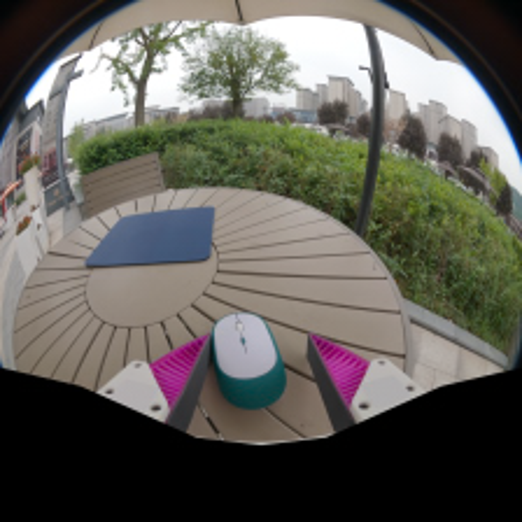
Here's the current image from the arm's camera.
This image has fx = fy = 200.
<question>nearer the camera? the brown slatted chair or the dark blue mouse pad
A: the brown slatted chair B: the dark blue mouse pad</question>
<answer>B</answer>
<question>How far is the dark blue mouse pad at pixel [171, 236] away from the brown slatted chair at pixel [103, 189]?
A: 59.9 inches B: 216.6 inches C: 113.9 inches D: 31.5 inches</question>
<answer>D</answer>
